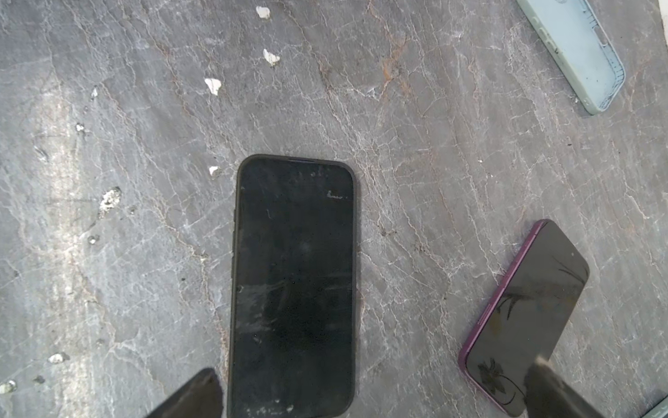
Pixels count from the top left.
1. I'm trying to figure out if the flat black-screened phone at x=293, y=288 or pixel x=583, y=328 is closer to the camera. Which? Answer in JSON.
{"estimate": "flat black-screened phone at x=293, y=288"}
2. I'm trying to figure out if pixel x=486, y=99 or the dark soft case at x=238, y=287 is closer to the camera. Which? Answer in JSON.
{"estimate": "dark soft case at x=238, y=287"}
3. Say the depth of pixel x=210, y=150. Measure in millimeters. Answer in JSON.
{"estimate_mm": 199}
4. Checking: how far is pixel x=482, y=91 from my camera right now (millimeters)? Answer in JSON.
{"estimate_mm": 258}
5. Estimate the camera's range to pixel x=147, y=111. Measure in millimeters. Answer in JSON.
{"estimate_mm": 192}
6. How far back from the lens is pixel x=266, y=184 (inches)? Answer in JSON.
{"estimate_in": 7.7}
